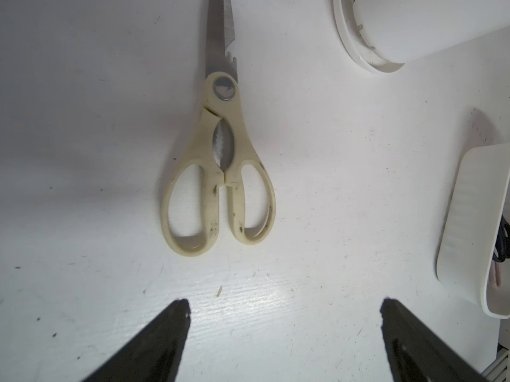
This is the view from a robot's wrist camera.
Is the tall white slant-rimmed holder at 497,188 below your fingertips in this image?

no

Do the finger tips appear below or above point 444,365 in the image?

above

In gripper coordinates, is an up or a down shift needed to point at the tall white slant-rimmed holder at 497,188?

down

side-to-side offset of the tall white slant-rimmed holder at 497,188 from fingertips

right 28.4 cm

